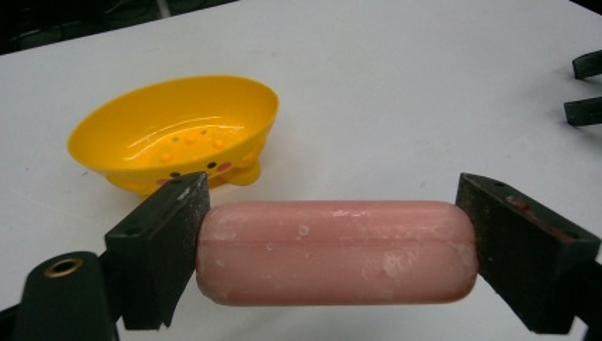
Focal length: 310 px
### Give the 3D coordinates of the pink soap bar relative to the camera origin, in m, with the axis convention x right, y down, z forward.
(-0.002, 0.020, 0.077)

